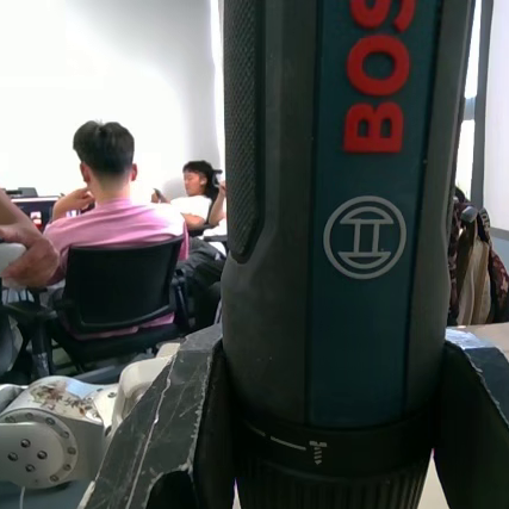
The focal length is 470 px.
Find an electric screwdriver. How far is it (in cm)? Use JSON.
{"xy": [346, 89], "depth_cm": 5.9}
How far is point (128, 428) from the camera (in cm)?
6.4
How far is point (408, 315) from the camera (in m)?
0.07
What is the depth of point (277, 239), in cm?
6.5
